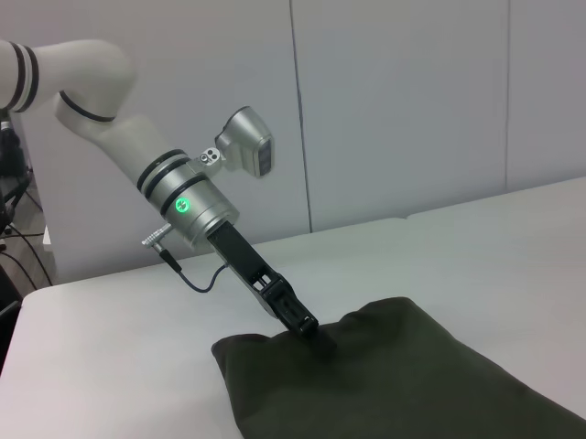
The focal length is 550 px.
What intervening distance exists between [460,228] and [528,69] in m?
0.32

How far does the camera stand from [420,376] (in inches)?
19.42

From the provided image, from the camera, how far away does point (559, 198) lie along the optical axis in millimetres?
947

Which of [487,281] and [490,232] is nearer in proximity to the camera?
[487,281]

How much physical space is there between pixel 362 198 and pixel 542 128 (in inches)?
13.95

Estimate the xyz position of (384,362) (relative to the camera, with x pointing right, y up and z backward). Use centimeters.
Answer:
(8.0, -13.2, -52.1)

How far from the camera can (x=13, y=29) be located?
0.72 meters

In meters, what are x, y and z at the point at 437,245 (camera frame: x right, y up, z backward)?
(0.200, -0.035, -0.802)

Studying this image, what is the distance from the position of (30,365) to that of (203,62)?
46.2cm

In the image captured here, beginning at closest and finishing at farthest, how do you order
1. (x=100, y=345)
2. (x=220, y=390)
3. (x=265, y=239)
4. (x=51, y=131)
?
(x=220, y=390), (x=100, y=345), (x=51, y=131), (x=265, y=239)

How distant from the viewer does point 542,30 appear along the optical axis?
94.0 centimetres

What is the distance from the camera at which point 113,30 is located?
0.76 meters

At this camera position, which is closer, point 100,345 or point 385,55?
point 100,345

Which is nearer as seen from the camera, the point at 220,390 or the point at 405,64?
the point at 220,390

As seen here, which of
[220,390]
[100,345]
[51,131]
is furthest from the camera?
[51,131]

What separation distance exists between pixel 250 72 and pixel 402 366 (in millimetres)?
507

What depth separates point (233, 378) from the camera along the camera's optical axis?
1.696 ft

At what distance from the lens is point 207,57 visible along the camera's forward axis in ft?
2.64

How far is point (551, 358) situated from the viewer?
496 mm

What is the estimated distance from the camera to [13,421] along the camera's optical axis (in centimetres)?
50.1

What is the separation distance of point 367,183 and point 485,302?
377mm

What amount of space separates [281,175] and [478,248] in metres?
0.33

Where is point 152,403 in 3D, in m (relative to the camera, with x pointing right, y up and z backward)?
(-0.133, -0.166, -0.508)
